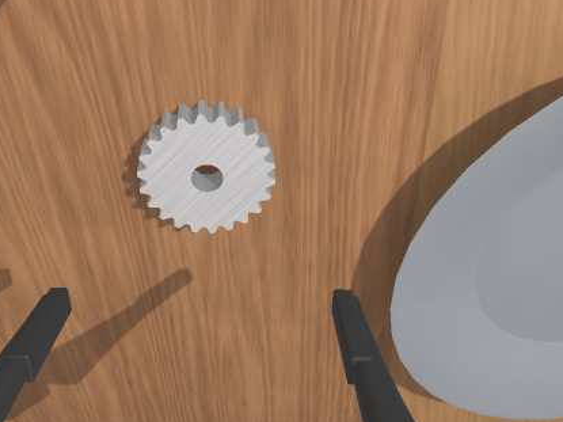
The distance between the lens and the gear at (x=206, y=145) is 19.4 centimetres.
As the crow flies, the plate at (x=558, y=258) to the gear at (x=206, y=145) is 18.9 centimetres.
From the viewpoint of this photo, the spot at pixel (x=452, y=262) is 25.0 centimetres away.
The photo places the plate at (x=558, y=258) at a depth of 26.5 centimetres.
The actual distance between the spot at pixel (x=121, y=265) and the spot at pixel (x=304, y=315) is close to 10.1 centimetres.
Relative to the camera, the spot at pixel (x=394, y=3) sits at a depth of 18.5 centimetres.
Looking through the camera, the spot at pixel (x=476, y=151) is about 22.7 centimetres away.
